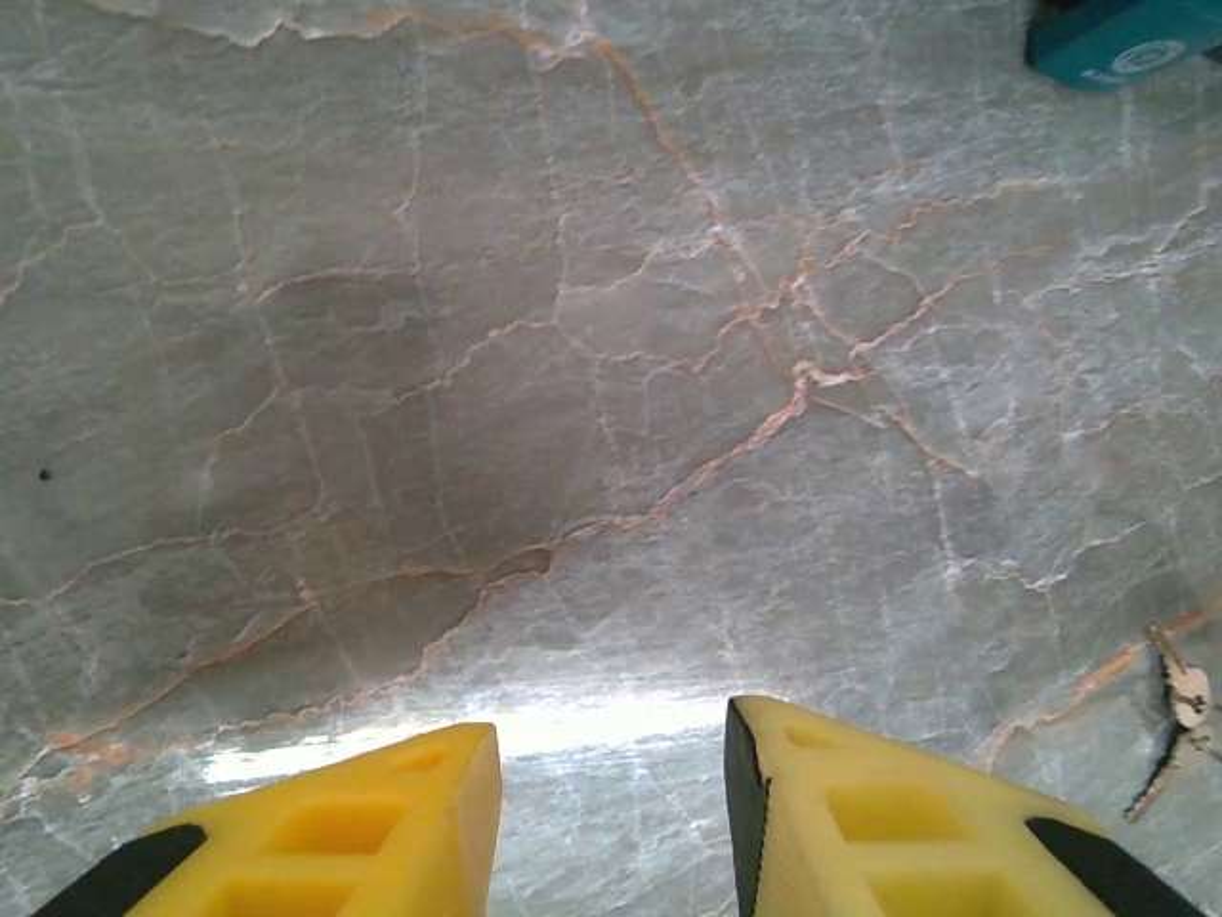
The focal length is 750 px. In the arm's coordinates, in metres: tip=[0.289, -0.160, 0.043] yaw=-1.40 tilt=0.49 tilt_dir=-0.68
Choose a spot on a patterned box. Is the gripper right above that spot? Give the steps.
Patterned box: at (1127, 39)
Spot straight below the gripper: (540, 648)
Gap right in the picture: about 0.100 m
Gap up in the picture: about 0.098 m
Picture right, in the arm's axes = (cos(yaw), sin(yaw)) = (cos(-1.40), sin(-1.40)) = (0.170, -0.985)
Picture up, in the arm's axes = (-sin(yaw), cos(yaw)) = (0.985, 0.170)
Move = gap right * picture right + gap up * picture up = 0.100 * (0.170, -0.985) + 0.098 * (0.985, 0.170) = (0.114, -0.082) m
Target = tip + move = (0.289, -0.160) + (0.114, -0.082) = (0.403, -0.242) m
Distance to move = sqrt(0.114^2 + (-0.082)^2) = 0.140 m
Lined up (within 0.02 m)? 0.140 >= 0.02, so no
